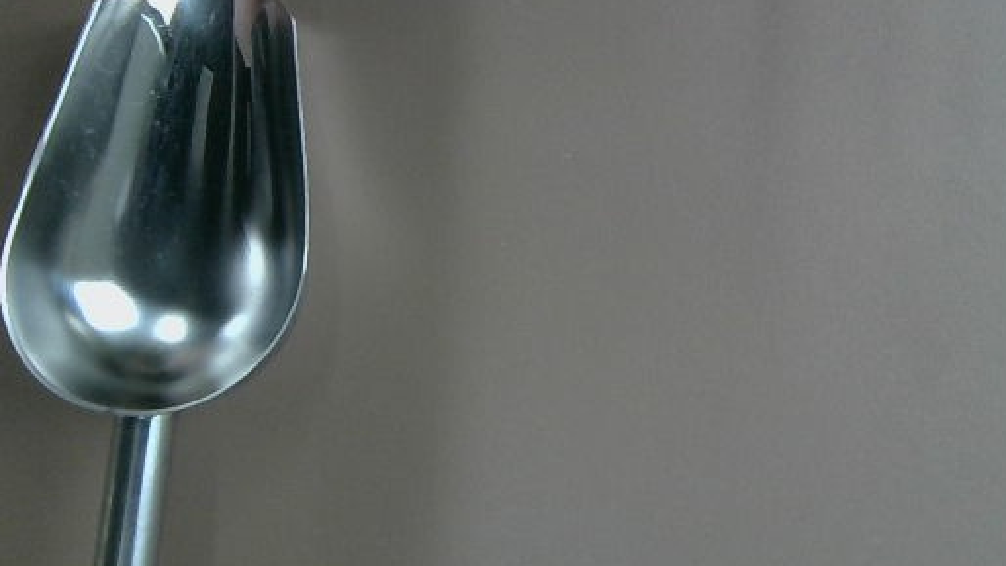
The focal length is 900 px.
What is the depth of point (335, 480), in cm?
33.3
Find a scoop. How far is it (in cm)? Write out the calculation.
Position in the image: (155, 220)
Opposite edges: (0, 267), (270, 353)
Size in the image = sqrt((270 - 0)^2 + (353 - 267)^2) = 283 px
Physical size: about 8.9 cm
Distance from the camera = focal length * physical size / size in the image = 900 * 8.9 / 283 = 28.3 cm
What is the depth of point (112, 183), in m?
0.303
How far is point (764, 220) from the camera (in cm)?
33.4
